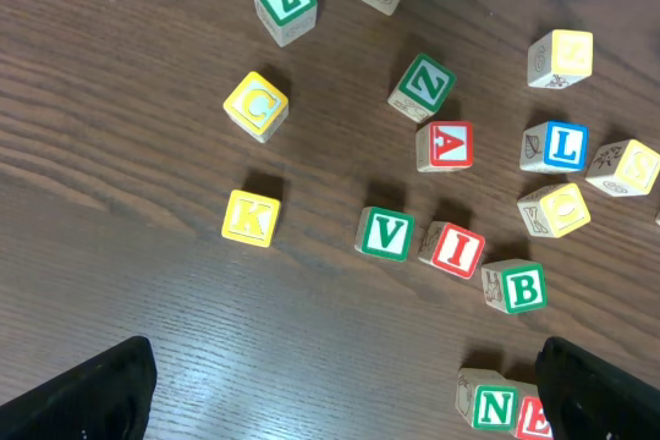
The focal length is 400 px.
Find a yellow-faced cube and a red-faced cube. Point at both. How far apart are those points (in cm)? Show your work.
Yellow-faced cube: at (257, 103), depth ~ 24.2 cm
Red-faced cube: at (444, 138), depth ~ 25.7 cm
Gap across the image ~ 11.9 cm
Depth gap = 25.7 - 24.2 = 1.5 cm
Distance = sqrt(gap across the image**2 + depth gap**2) = sqrt(11.9**2 + 1.5**2) = 12.0 cm
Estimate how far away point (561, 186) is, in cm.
27.1
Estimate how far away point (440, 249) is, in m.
0.258
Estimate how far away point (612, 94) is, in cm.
30.4
